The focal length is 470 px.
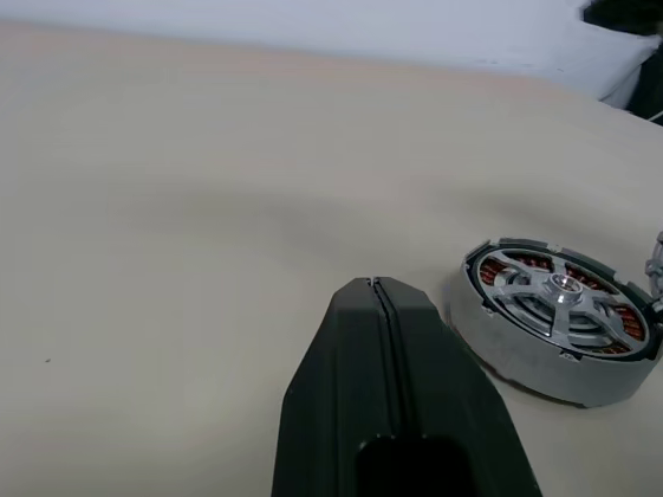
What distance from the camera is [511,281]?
0.713 feet

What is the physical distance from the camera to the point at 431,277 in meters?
0.255

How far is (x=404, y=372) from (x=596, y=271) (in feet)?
0.671

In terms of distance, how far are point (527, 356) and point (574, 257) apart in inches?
3.00

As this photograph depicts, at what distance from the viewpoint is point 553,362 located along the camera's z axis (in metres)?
0.183

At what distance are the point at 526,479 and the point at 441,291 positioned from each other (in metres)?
0.194

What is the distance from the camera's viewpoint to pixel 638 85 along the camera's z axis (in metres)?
1.081

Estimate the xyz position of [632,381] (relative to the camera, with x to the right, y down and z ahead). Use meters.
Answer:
(0.123, 0.055, 0.187)

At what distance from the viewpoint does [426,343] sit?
0.069 m

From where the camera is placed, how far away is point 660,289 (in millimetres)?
194

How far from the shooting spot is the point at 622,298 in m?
0.213

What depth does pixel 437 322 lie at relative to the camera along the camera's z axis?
73 mm

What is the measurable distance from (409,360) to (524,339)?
0.463 feet

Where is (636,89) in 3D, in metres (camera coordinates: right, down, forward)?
(0.717, -0.375, 1.087)

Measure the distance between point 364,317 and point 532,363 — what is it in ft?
0.465

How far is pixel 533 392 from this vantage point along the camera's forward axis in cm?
19.6

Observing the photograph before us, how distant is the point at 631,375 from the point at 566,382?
0.087ft

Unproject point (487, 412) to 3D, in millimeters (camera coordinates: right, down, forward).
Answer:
(21, 22, 62)
